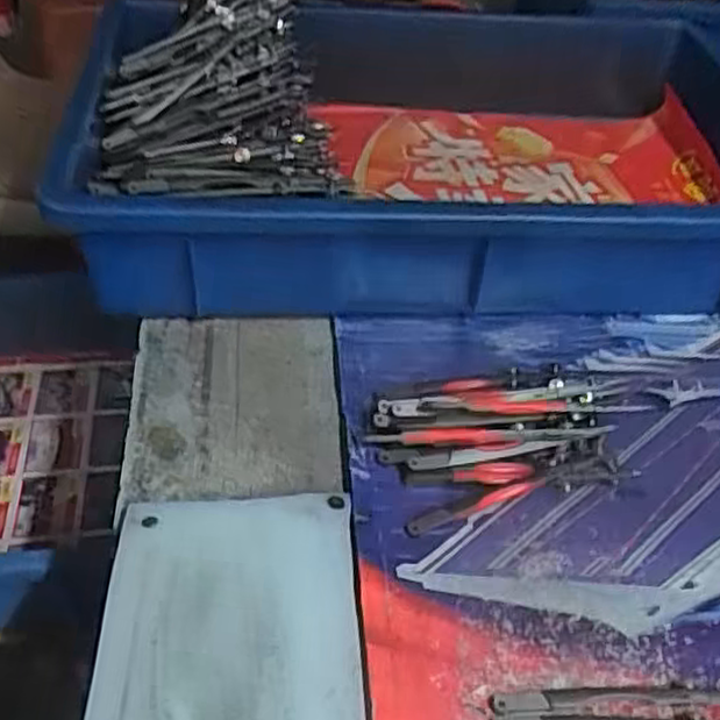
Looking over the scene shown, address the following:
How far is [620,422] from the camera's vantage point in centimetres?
38.7

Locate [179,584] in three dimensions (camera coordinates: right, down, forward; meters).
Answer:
(-0.069, 0.086, 0.313)

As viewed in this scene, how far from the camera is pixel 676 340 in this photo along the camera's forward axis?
1.514 feet

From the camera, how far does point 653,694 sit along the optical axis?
11.51 inches

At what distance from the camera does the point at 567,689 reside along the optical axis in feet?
0.956

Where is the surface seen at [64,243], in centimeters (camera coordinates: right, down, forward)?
(-36.1, -14.1, 103.5)

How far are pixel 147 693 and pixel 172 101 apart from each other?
0.339 m

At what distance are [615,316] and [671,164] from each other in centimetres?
20.7

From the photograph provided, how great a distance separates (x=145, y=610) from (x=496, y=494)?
0.496 feet

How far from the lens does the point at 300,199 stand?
400 millimetres

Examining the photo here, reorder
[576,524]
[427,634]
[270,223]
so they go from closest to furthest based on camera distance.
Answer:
[427,634], [576,524], [270,223]

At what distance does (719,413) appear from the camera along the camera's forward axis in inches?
16.46

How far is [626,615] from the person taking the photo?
321 millimetres

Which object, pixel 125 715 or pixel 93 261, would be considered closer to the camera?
pixel 125 715

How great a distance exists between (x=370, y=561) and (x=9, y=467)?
0.372m

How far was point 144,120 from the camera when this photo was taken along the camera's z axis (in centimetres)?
48.4

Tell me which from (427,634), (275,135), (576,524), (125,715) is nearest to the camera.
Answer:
(125,715)

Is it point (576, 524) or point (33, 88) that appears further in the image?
point (33, 88)

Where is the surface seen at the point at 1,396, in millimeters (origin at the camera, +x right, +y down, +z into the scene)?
(-283, 29, 660)

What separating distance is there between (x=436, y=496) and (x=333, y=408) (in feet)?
0.238

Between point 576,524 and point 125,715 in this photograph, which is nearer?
point 125,715

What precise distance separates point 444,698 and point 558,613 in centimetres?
6.3

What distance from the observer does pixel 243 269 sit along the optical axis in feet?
1.386
